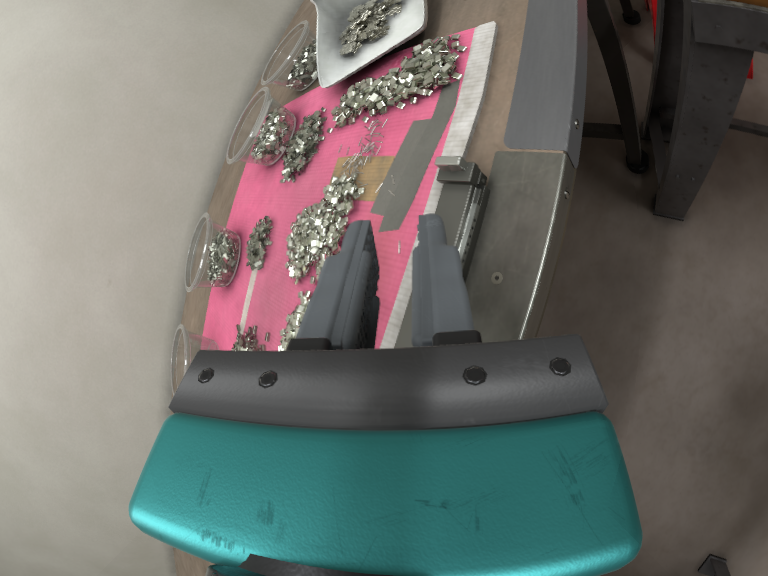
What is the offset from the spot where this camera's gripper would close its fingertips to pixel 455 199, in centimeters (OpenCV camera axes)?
(3.6, -3.1, 3.4)

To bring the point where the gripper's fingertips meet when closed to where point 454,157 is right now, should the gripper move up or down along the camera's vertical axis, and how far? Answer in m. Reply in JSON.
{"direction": "up", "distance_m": 0.053}

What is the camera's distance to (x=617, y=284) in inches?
27.94

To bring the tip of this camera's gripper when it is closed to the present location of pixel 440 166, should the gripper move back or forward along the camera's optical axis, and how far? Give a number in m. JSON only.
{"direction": "forward", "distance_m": 0.029}

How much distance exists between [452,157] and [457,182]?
0.052 ft

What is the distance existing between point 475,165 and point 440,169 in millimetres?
24

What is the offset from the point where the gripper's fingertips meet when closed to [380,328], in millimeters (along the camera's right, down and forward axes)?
(-9, 49, 76)

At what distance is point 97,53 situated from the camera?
38.8 cm

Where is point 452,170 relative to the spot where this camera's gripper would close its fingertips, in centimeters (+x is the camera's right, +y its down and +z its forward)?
(3.4, -4.8, 2.9)

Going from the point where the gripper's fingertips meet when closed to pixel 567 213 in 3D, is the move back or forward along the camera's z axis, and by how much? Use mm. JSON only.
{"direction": "forward", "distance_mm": 25}

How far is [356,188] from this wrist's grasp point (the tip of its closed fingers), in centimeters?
13.9

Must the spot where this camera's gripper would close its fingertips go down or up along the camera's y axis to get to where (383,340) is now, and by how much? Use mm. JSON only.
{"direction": "down", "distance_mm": 57}

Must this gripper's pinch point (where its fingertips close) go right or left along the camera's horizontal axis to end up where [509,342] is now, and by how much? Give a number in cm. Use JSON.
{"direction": "right", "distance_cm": 2.0}

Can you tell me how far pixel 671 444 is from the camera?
0.521 metres

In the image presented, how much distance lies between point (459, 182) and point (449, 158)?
1.5cm

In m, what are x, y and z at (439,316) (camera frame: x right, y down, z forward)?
(0.015, 0.008, 0.088)

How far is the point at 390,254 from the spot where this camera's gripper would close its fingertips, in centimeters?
8.2

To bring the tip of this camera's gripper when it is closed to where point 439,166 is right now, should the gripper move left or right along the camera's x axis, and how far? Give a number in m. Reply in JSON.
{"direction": "right", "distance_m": 0.026}

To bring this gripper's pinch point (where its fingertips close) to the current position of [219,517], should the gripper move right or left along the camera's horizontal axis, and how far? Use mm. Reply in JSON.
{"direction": "left", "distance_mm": 34}

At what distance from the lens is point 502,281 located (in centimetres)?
17.5
